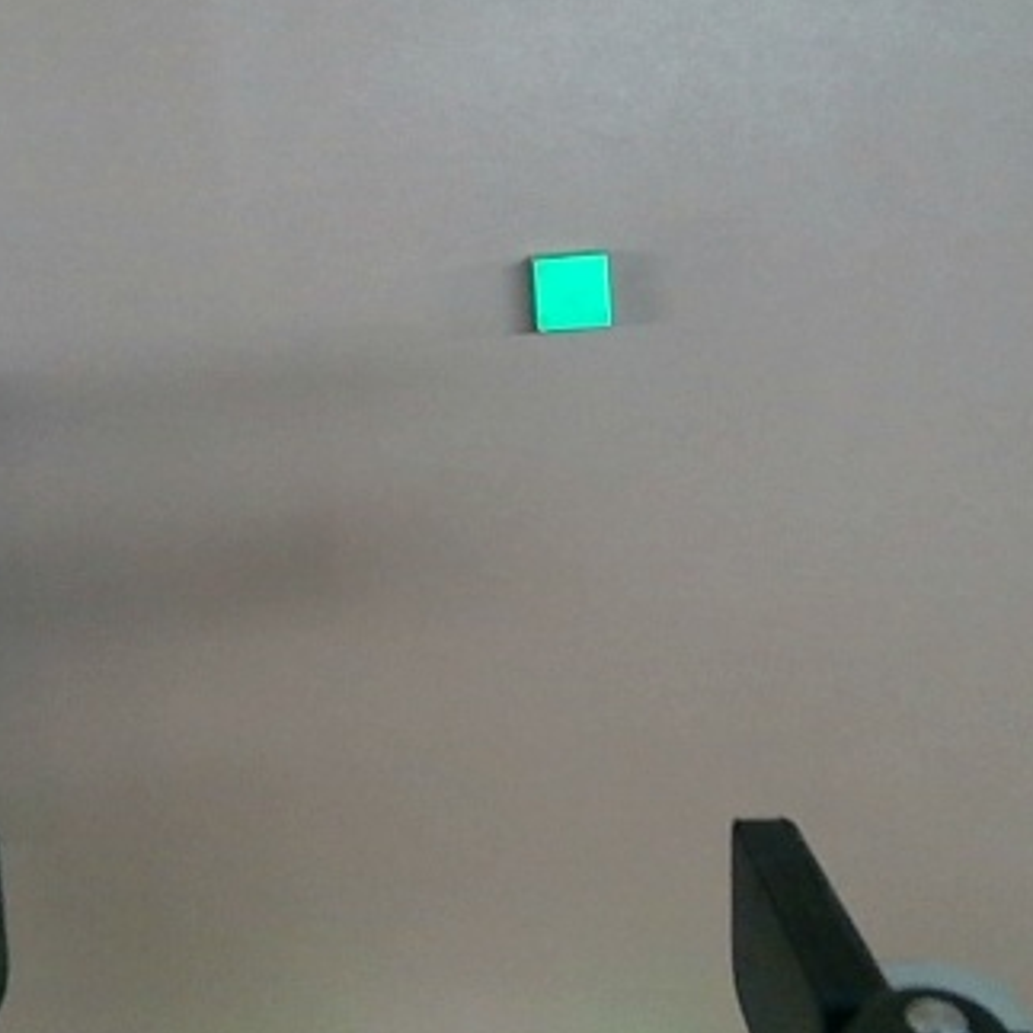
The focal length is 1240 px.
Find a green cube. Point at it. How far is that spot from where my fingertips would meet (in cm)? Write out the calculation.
Where the fingertips would meet: at (371, 846), depth ≈ 16.4 cm
Green cube: at (567, 289), depth ≈ 59.5 cm
Forward = object depth − fingertip depth = 59.5 − 16.4 = 43.1 cm
Right of the fingertips ≈ 6.6 cm
Down from the fingertips ≈ -11.0 cm
Total distance = √(forward² + right² + down²) = √(43.1² + 6.6² + (-11.0)²) = 45.0 cm
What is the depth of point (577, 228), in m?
0.622
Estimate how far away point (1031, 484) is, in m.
0.641
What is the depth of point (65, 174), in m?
0.623
